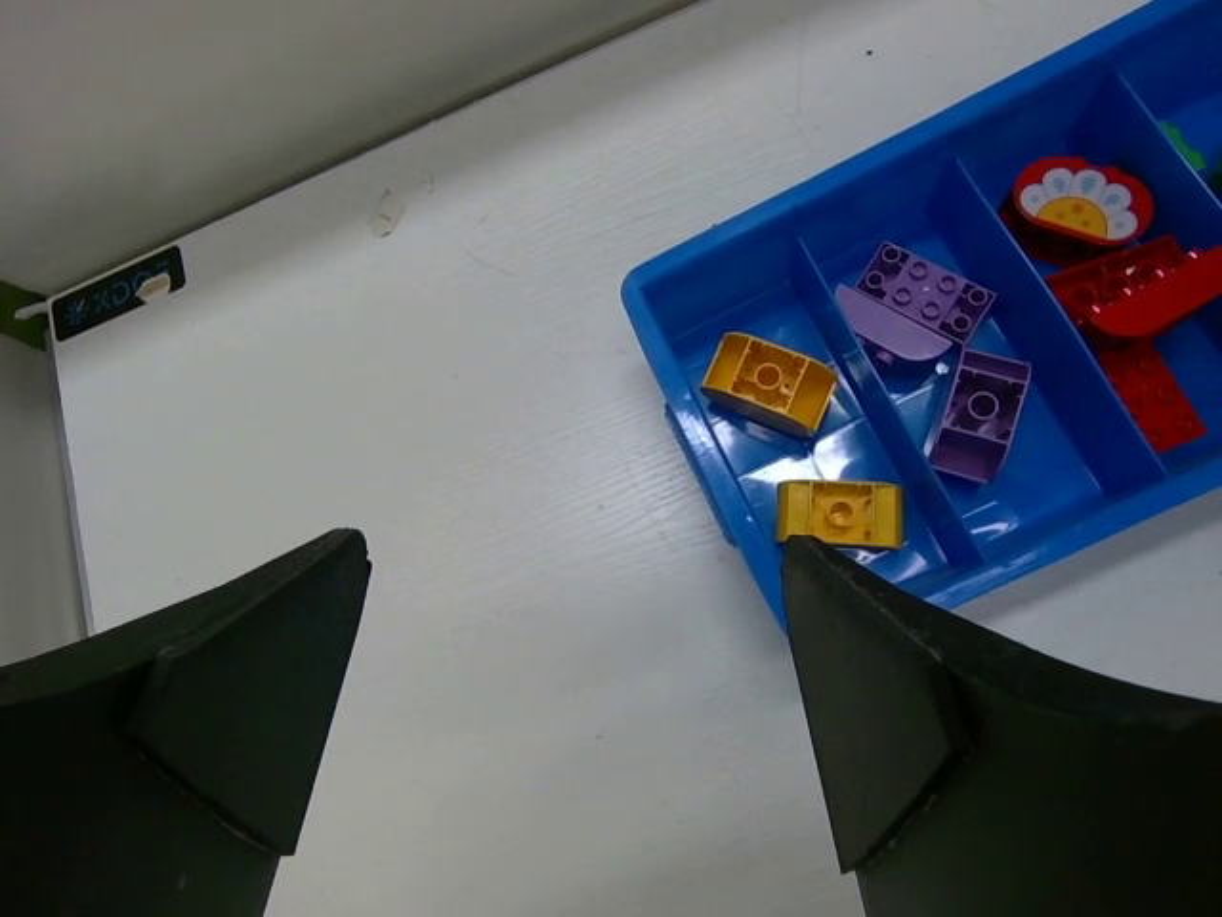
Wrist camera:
### Length of the purple rectangular brick located at (923, 291) (longest side)?
0.064 m

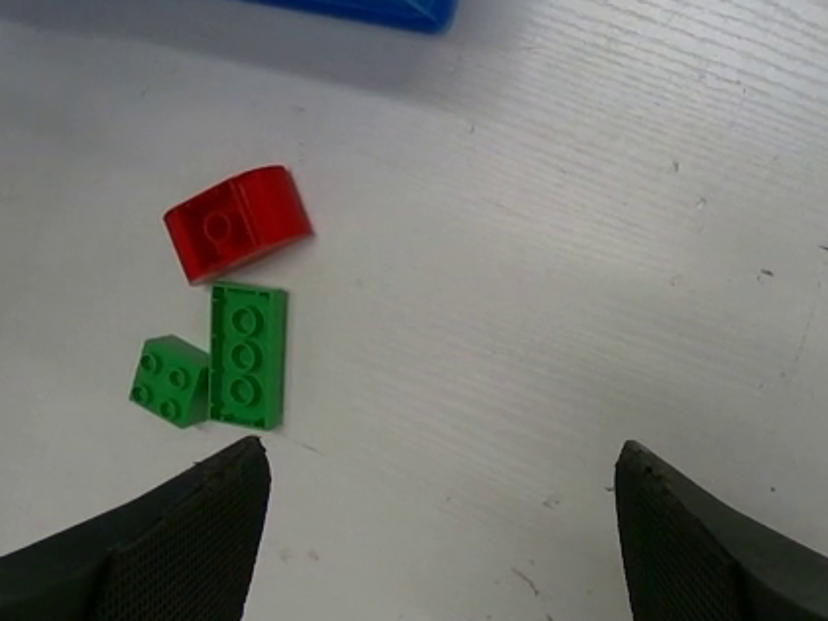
### Length of the green brick located at (246, 315) (longest side)?
0.064 m

